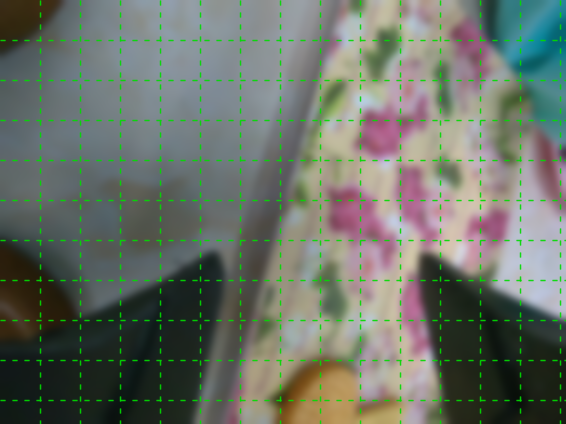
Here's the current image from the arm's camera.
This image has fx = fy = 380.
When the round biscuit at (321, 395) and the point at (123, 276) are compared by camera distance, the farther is the round biscuit at (321, 395).
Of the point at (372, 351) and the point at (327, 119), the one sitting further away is the point at (372, 351).
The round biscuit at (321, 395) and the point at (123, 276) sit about 5 inches from each other.
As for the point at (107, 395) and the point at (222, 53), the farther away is the point at (222, 53).
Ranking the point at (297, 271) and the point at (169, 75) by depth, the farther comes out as the point at (297, 271).
